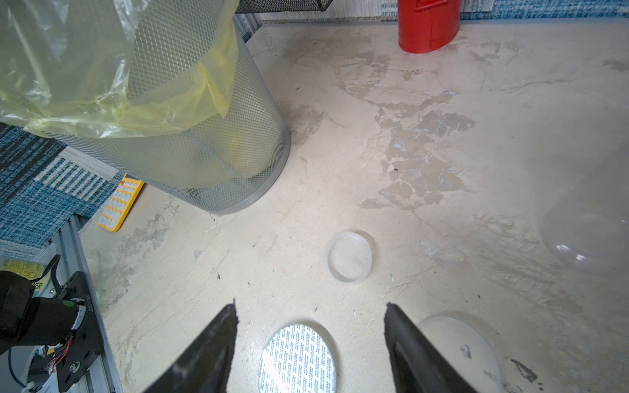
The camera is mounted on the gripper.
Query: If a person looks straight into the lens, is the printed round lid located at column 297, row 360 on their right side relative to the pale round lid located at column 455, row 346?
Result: yes
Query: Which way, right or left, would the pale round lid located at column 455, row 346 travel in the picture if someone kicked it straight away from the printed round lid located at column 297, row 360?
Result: right
